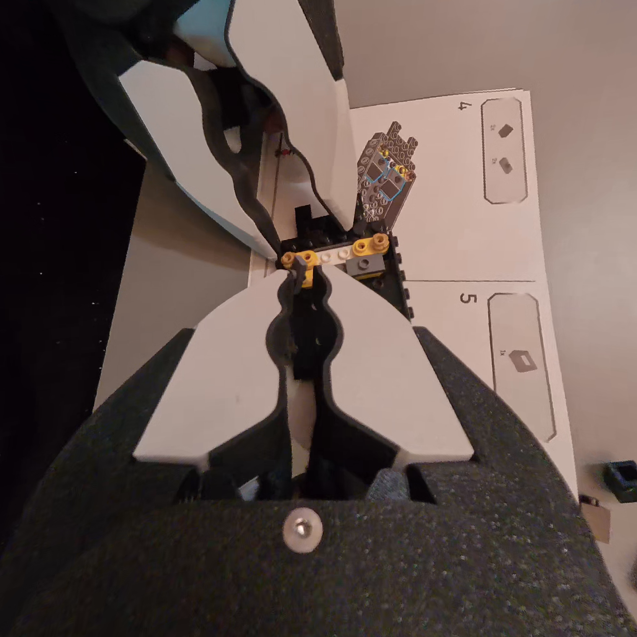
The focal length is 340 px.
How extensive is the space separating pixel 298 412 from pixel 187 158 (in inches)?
4.52

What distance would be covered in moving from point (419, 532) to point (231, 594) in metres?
0.03

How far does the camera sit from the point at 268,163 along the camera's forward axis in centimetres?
17.5

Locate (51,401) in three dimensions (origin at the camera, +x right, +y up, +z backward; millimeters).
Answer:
(-136, -41, -170)

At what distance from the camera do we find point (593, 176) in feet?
0.47

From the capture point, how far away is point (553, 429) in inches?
4.91

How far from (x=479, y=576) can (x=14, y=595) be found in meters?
0.06

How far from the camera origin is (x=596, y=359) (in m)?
0.13

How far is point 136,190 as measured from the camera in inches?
7.80

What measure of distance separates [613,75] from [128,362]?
0.26 meters

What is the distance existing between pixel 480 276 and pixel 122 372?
0.575ft

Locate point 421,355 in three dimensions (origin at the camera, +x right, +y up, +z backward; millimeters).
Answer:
(26, -9, -88)

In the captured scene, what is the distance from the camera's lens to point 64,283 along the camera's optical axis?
17.7 centimetres

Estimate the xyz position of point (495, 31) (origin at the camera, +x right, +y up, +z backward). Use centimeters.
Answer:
(8.9, 14.6, -16.4)

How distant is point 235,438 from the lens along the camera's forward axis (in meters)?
0.07

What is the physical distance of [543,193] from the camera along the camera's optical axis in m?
0.14

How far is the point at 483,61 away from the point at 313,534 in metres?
0.21

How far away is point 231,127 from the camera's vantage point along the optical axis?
0.15m
